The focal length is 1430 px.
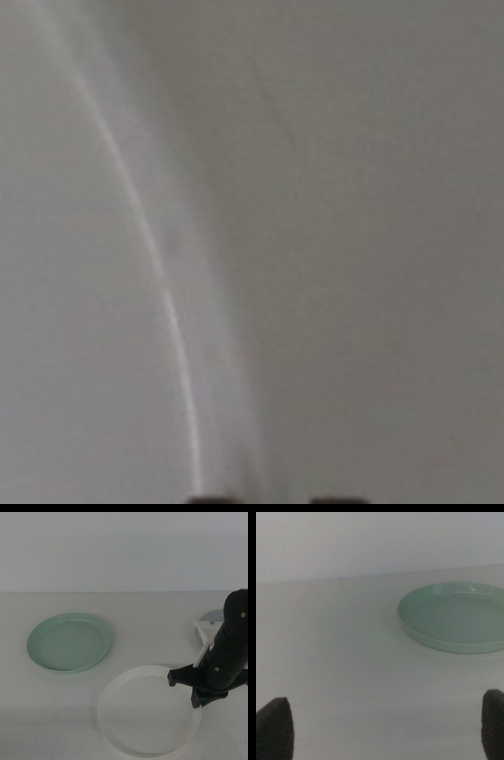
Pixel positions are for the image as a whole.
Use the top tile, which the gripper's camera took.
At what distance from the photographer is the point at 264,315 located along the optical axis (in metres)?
0.14

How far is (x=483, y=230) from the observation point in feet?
0.44

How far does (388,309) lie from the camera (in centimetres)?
13.6

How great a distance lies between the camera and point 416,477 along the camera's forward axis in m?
0.14

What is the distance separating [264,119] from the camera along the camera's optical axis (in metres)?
0.13

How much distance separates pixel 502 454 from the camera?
0.14 meters

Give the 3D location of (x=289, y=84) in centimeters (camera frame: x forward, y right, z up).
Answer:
(13.3, 0.4, 1.6)

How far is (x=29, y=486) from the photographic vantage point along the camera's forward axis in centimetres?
13.9

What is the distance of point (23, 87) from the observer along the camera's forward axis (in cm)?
13.1

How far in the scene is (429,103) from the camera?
0.432 feet

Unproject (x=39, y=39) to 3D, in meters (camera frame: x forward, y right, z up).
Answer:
(0.129, -0.019, 0.019)
